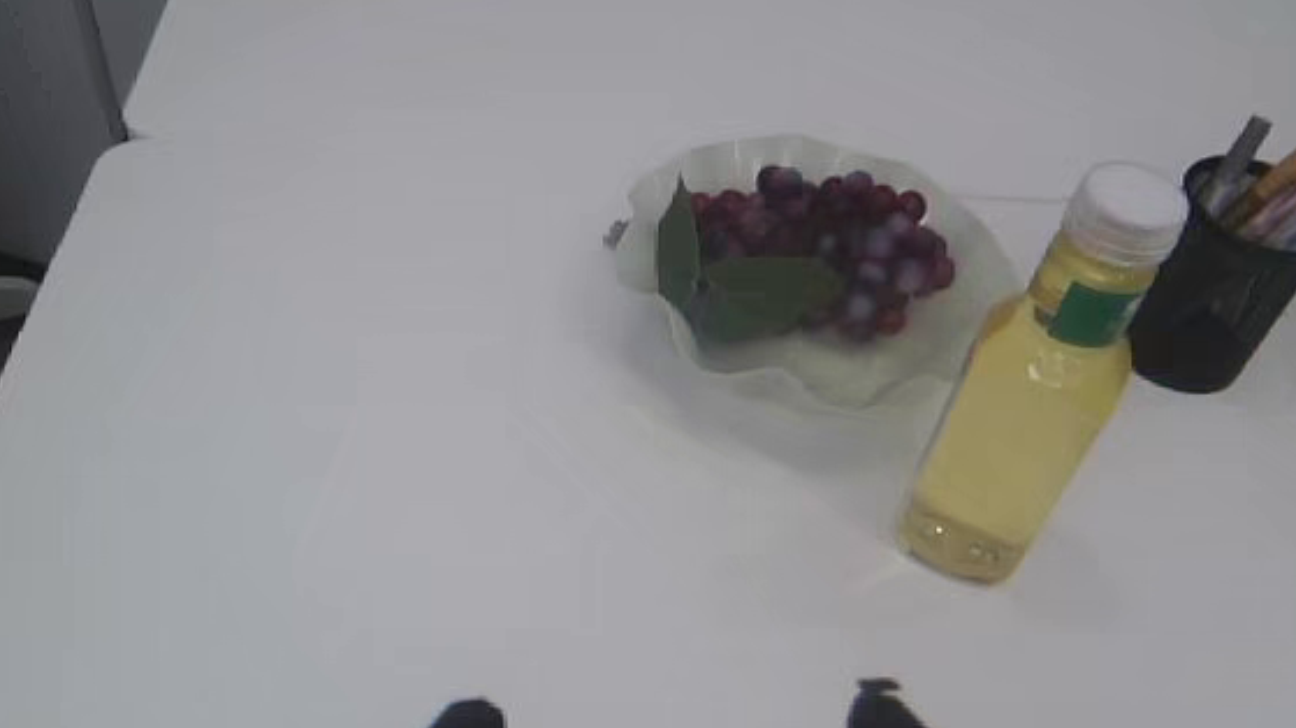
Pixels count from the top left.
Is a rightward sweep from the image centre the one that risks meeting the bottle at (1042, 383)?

yes

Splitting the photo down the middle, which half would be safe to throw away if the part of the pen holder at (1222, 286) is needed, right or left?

left

